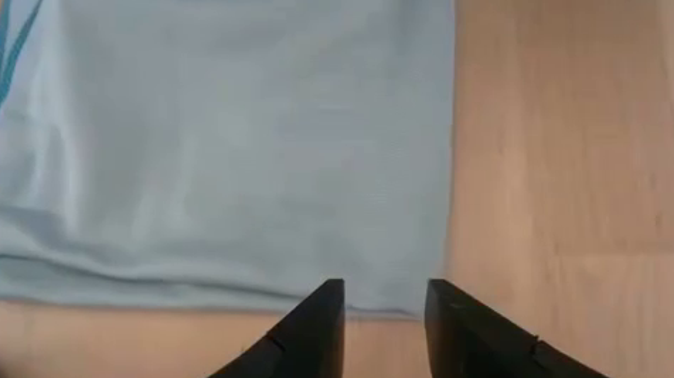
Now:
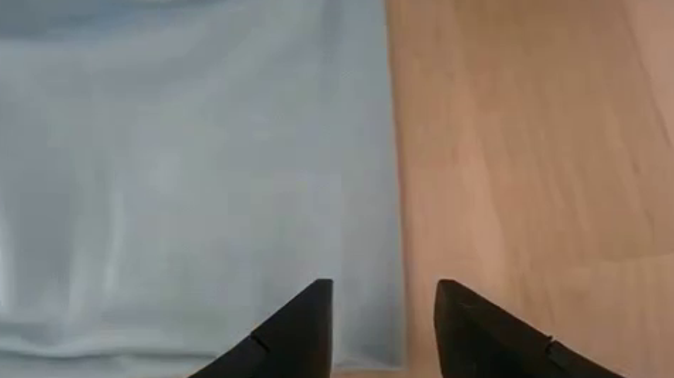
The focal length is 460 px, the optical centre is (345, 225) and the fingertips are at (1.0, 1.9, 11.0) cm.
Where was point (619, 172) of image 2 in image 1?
[638, 179]
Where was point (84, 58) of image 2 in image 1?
[173, 11]
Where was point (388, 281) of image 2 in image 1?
[430, 246]
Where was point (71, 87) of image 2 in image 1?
[153, 35]
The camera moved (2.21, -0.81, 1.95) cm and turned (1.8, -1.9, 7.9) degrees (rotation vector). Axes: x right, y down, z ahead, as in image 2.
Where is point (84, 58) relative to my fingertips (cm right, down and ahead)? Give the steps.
In image 1: (173, 11)
Lens distortion: small
Corrected for the turn = (173, 11) rotated by (-1.8, 1.9, -7.9) degrees = (166, 55)
Parallax in x = 166 - 84 = 82 px
Pixels from centre = 166 - 345 = -179 px
Depth = (focal length · move right - pixels from centre · move ahead) / parallax = (460 · 2.21 - (-179) · 1.95) / 82 = (1016.6 - (-349.05)) / 82 = 1365.65 / 82 = 16.7 cm
Right of the camera = (x - centre x) · depth / focal length = (84 - 345) · 16.7 / 460 = -9.5 cm
Down from the camera = (y - centre y) · depth / focal length = (58 - 225) · 16.7 / 460 = -6.1 cm
From the fingertips = (right, down, depth) - fingertips = (-9.5, -6.1, 16.7) - (1.0, 1.9, 11.0) = (-10.5, -8.0, 5.7) cm
Is that point where the fingertips would close? no
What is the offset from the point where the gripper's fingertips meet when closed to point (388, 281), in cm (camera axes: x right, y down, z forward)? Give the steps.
In image 1: (430, 246)
Lens distortion: small
Corrected for the turn = (430, 246) rotated by (-1.8, 1.9, -7.9) degrees = (449, 248)
Parallax in x = 449 - 388 = 61 px
Pixels from centre = 449 - 345 = 104 px
Depth = (focal length · move right - pixels from centre · move ahead) / parallax = (460 · 2.21 - 104 · 1.95) / 61 = (1016.6 - 202.8) / 61 = 813.8 / 61 = 13.3 cm
Right of the camera = (x - centre x) · depth / focal length = (388 - 345) · 13.3 / 460 = 1.2 cm
Down from the camera = (y - centre y) · depth / focal length = (281 - 225) · 13.3 / 460 = 1.6 cm
From the fingertips = (right, down, depth) - fingertips = (1.2, 1.6, 13.3) - (1.0, 1.9, 11.0) = (0.2, -0.3, 2.3) cm
Is that point where the fingertips would close? no
